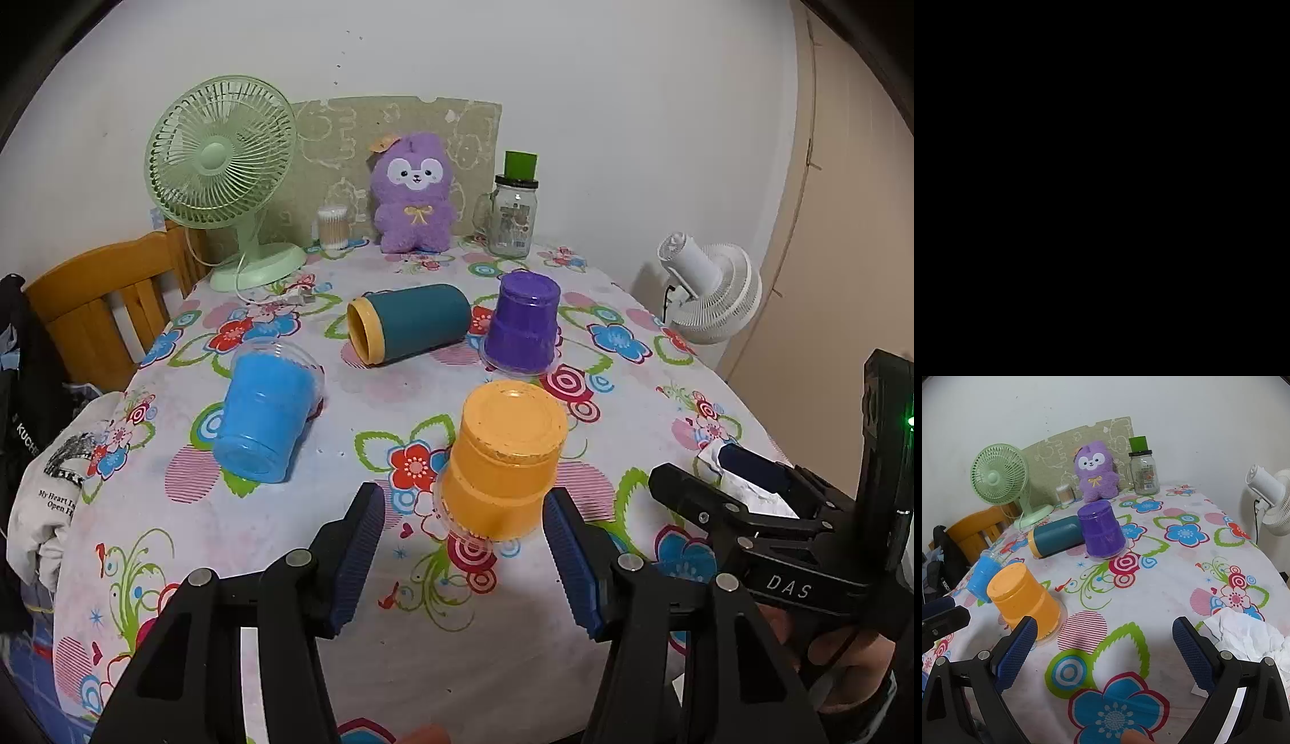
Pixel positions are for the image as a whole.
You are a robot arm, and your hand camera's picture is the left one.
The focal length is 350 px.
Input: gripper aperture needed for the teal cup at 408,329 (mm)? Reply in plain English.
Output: Looks like 63 millimeters.
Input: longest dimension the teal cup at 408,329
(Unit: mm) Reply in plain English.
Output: Looks like 124 millimeters.
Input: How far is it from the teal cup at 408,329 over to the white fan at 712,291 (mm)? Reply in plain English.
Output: It's about 749 millimeters.
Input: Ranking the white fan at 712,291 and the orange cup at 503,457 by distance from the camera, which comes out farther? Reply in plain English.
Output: The white fan, it's more distant.
